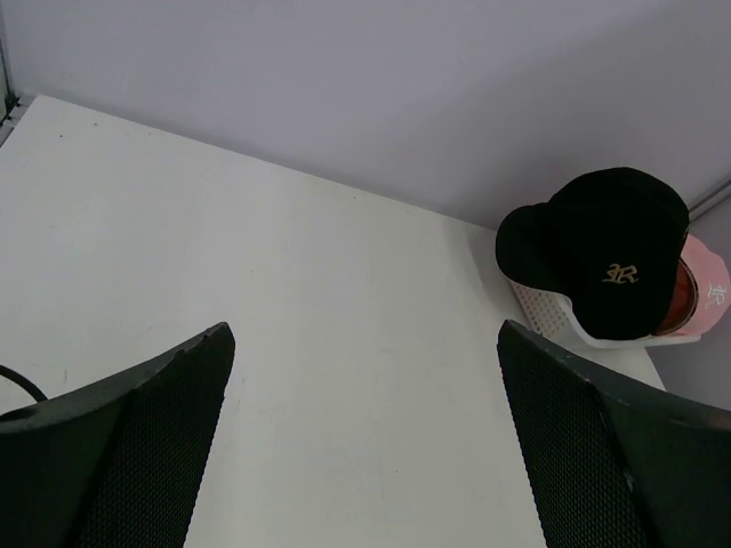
[request] distance camera the spot at pixel (656, 208)
Use a full sentence.
[reply] From the lens, the spot at pixel (656, 208) is about 60.7 centimetres away.
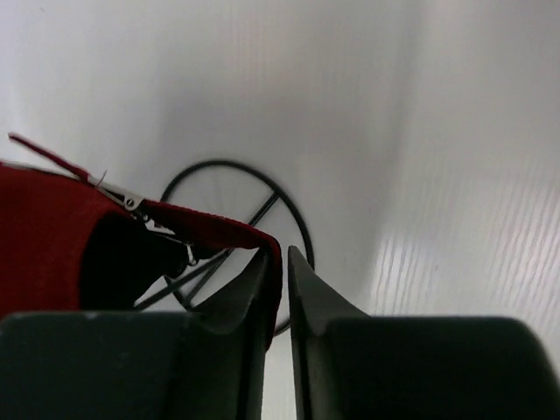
[request] distance camera the spot at pixel (415, 309)
Use a full sentence.
[reply] From the lens, the spot at pixel (415, 309) is about 21.7 centimetres away.
